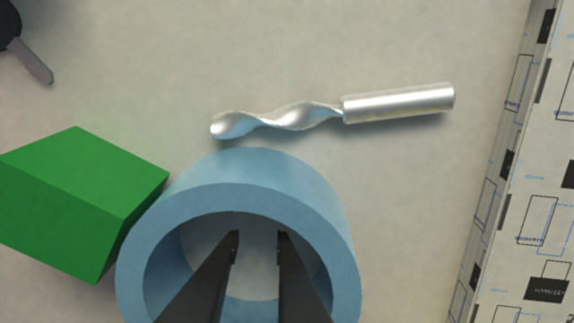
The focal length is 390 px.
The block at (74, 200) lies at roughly 14.1 cm from the camera.
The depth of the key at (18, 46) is 17.2 cm.
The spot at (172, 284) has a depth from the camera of 18.4 cm.
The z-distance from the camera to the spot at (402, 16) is 16.4 cm.
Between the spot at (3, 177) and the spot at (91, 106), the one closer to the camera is the spot at (3, 177).
